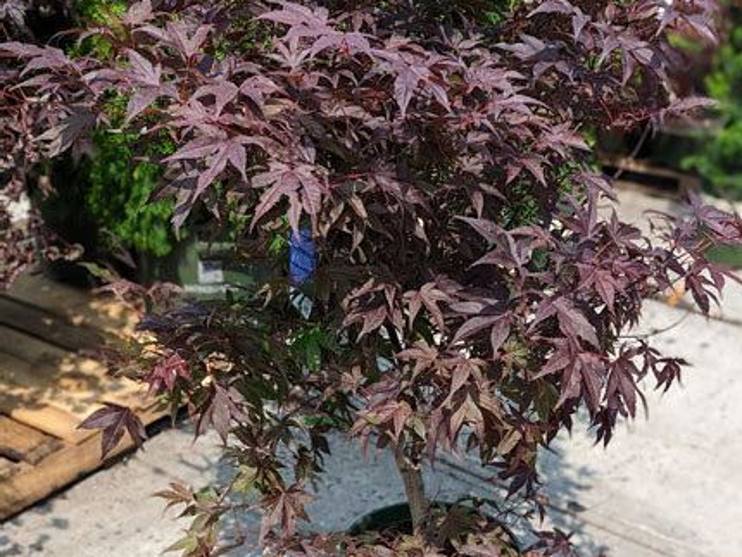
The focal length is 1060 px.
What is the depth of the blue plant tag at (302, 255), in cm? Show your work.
Edges: (302, 226), (302, 284)
True span: about 12.5 cm
Apparent span = 284 - 226 = 58 px
Distance from the camera = focal length * true span / apparent span = 1060 * 12.5 / 58 = 228.4 cm
